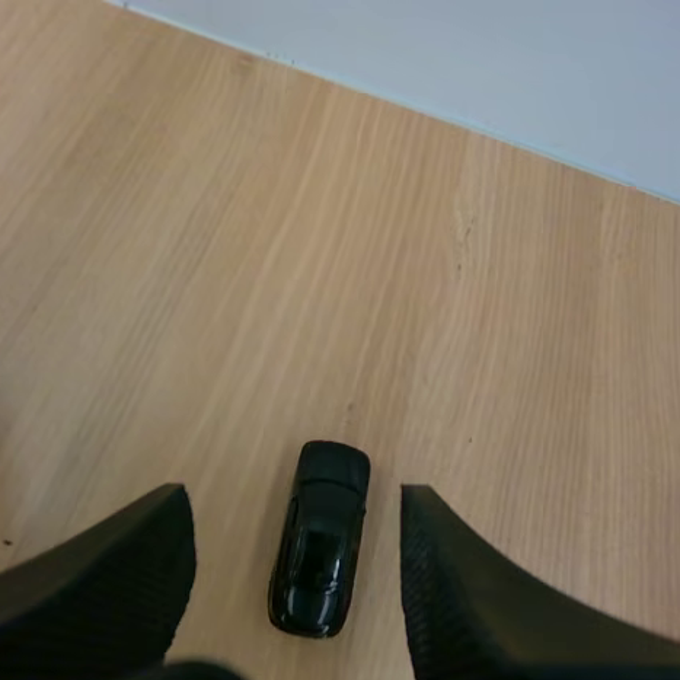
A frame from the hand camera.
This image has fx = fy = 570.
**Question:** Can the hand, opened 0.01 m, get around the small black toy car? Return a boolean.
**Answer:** False

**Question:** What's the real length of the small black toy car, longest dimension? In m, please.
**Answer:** 0.066 m.

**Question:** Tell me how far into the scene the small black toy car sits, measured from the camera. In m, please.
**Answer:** 0.188 m.

